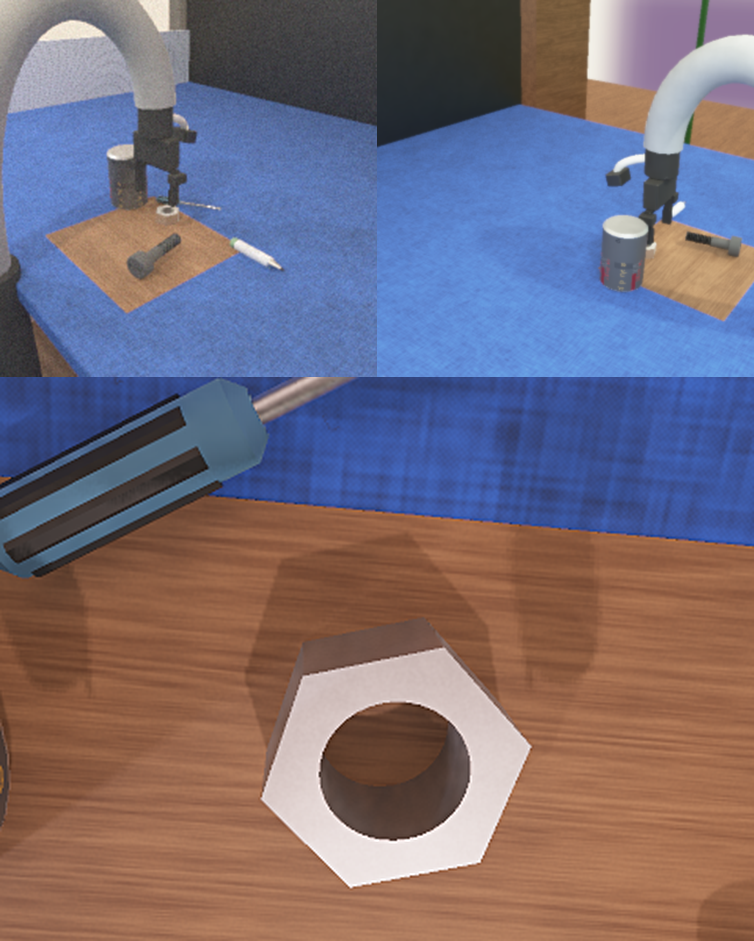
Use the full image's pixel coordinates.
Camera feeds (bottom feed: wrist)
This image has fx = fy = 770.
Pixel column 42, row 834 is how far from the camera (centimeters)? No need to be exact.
14 centimeters.

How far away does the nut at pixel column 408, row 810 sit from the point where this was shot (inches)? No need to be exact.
5 inches.

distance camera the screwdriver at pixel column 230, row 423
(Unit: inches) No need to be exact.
4 inches.

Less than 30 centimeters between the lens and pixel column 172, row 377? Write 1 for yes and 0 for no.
1

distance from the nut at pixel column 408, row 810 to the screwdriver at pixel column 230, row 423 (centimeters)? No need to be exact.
7 centimeters.

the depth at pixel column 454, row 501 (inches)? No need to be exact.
5 inches.

